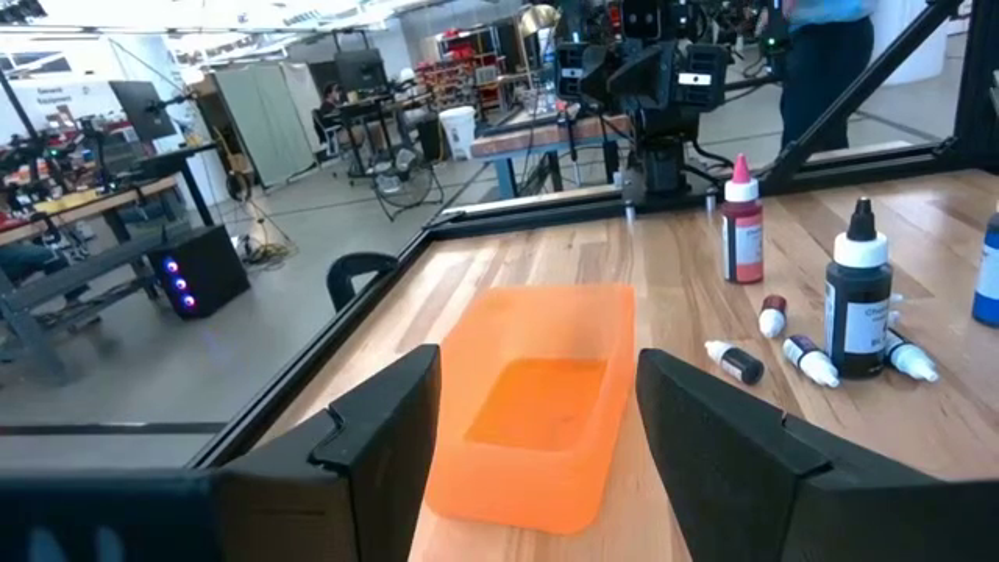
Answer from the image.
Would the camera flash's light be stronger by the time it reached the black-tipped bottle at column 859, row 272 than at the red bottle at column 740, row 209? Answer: yes
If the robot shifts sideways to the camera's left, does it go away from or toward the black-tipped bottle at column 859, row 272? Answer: away from
